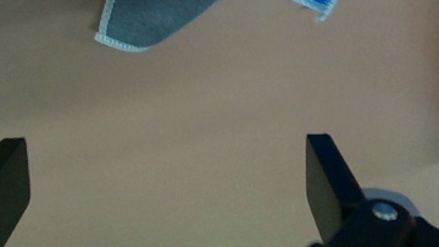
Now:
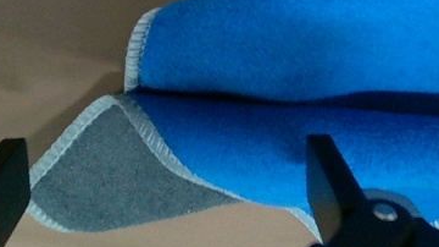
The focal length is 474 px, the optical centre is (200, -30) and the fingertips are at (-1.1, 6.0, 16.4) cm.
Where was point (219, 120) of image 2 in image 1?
out of view
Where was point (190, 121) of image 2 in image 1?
out of view
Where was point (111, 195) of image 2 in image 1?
[151, 14]
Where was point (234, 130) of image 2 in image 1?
out of view
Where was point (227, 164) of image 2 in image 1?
out of view
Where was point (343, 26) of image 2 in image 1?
out of view
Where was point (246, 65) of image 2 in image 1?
out of view
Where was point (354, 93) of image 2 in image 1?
out of view
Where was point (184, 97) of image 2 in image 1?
out of view
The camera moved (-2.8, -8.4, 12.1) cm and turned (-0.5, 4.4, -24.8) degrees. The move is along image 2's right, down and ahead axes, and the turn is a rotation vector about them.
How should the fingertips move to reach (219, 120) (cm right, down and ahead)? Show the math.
Same point in image 1: out of view, so can't triangulate
Depth by eye ≈ 16.3 cm
Right of the camera = (x − centre x) × depth / focal length = (219 − 200) × 16.3 / 474 = 0.7 cm
Down from the camera = (y − centre y) × depth / focal length = (120 − (-30)) × 16.3 / 474 = 5.2 cm
Offset = (right, down, depth) − fingertips = (0.7, 5.2, 16.3) − (-1.1, 6.0, 16.4) = (1.8, -0.8, -0.1) cm
If I closed now, would that point be between the fingertips? yes
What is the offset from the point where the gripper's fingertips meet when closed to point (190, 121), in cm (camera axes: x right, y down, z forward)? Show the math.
Same point in image 1: out of view, so can't triangulate
Depth by eye ≈ 16.3 cm
Right of the camera = (x − centre x) × depth / focal length = (190 − 200) × 16.3 / 474 = -0.3 cm
Down from the camera = (y − centre y) × depth / focal length = (121 − (-30)) × 16.3 / 474 = 5.2 cm
Offset = (right, down, depth) − fingertips = (-0.3, 5.2, 16.3) − (-1.1, 6.0, 16.4) = (0.8, -0.8, -0.1) cm
If I closed now, would that point be between the fingertips? yes
